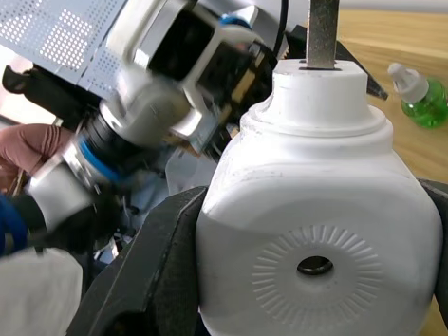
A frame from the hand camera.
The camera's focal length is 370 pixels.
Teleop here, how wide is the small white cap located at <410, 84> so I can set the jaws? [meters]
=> 0.027 meters
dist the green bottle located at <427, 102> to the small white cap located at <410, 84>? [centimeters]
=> 2.7 centimeters
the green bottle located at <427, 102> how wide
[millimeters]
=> 41 millimeters
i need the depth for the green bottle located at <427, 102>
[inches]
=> 14.1 inches
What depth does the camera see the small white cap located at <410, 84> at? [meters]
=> 0.346 meters
